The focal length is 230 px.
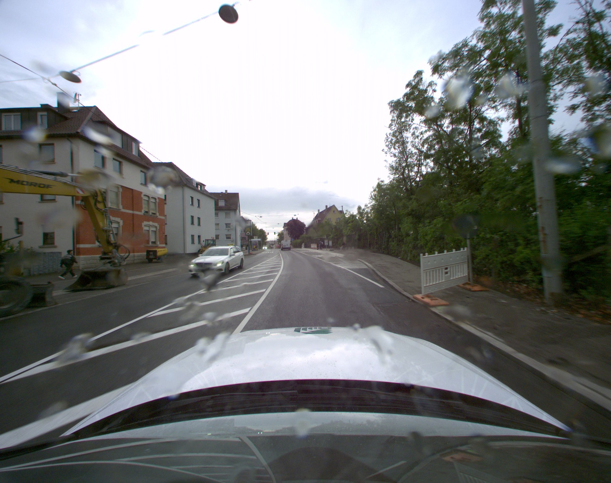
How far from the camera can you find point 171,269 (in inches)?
643

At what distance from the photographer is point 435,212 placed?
11955 mm

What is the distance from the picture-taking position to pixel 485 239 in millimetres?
6878

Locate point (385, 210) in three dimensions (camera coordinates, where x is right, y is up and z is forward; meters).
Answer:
(7.37, 2.85, 22.24)

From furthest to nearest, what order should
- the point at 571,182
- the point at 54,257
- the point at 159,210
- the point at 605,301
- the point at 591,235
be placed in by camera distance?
the point at 159,210, the point at 54,257, the point at 571,182, the point at 591,235, the point at 605,301

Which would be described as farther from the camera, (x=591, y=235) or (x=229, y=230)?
(x=229, y=230)

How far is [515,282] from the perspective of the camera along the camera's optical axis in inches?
222

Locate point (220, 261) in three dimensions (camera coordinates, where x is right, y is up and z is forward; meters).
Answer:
(-4.72, -1.12, 12.04)

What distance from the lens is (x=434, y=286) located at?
5804 millimetres

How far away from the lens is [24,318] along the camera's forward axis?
17.2 ft

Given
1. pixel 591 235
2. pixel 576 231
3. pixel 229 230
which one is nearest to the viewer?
pixel 591 235

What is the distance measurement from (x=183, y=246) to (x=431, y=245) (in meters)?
31.7

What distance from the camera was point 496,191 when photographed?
6.90 m

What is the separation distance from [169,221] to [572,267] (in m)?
37.2

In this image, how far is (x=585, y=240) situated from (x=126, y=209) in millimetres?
28092

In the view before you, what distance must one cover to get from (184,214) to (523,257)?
35155 mm

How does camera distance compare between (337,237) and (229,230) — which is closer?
(337,237)

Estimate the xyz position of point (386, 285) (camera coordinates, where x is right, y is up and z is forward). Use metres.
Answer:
(2.54, -1.49, 7.54)

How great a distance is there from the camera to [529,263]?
5180 mm

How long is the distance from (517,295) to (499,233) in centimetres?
238

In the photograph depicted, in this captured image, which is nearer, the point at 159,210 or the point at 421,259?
the point at 421,259

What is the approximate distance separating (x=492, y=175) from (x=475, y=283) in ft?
11.0

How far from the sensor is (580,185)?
6.11 meters
